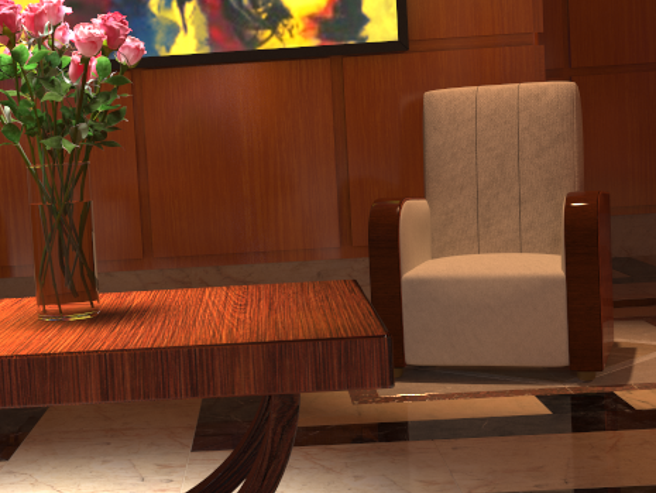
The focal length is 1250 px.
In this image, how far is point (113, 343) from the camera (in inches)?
78.4

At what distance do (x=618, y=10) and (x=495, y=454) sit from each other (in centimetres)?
451

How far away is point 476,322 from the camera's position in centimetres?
410

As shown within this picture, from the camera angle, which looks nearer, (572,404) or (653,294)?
(572,404)

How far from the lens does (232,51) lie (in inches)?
192

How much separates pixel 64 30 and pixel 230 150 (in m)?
2.63

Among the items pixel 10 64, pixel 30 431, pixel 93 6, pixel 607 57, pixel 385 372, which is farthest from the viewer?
pixel 607 57

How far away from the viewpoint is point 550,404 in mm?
3777

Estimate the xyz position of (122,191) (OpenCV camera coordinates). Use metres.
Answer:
(-0.83, -0.22, 4.97)

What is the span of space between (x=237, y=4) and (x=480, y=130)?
1.10m

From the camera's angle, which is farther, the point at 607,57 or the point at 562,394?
the point at 607,57

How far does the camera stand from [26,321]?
7.50ft

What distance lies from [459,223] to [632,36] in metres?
3.18

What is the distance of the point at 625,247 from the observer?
7369mm

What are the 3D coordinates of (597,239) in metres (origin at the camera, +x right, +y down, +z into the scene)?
(0.83, -0.02, 3.98)

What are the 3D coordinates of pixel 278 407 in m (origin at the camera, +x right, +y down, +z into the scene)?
(-0.08, 0.27, 2.10)

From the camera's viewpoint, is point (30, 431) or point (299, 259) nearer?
point (30, 431)

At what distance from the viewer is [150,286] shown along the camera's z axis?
5044 millimetres

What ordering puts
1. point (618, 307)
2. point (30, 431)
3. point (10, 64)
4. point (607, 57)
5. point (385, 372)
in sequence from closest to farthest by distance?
point (385, 372), point (10, 64), point (30, 431), point (618, 307), point (607, 57)

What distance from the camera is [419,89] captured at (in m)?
4.99

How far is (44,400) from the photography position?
1.93 m

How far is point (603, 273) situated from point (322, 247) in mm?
1298

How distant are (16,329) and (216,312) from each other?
1.19 ft
